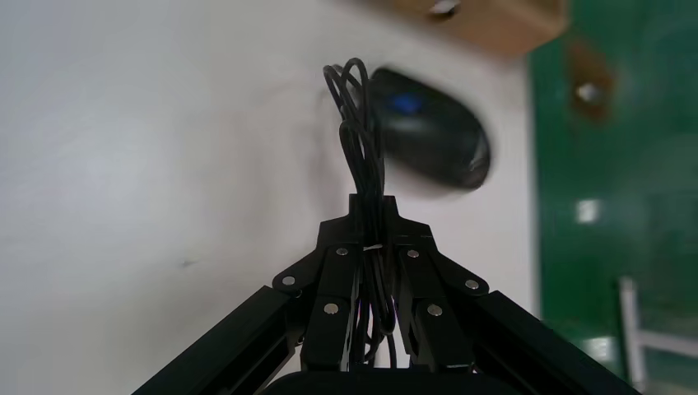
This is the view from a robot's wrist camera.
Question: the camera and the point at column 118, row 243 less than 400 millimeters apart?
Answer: Yes.

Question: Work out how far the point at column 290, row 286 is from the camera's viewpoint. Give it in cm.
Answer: 10.0 centimeters, roughly.

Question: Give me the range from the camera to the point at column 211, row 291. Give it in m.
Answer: It's roughly 0.194 meters from the lens.

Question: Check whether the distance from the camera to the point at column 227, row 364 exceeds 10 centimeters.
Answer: No.

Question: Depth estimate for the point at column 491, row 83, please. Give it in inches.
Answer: It's 11.5 inches away.

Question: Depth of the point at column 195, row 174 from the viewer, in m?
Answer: Approximately 0.197 meters.

